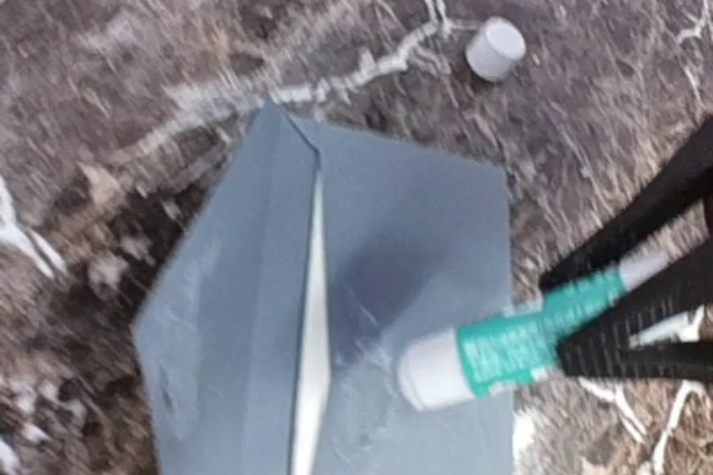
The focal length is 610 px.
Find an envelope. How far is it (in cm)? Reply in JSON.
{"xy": [339, 247], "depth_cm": 24.5}
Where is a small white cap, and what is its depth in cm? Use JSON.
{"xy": [497, 48], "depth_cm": 29.1}
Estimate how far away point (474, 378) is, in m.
0.170
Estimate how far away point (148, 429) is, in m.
0.194
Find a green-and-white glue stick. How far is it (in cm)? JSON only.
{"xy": [493, 355], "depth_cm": 16.7}
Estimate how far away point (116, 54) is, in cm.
23.7
